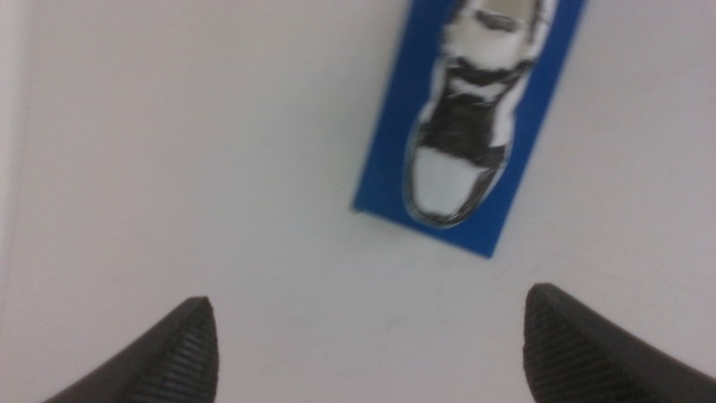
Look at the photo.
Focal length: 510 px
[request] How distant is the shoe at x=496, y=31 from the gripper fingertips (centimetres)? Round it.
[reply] 17 cm
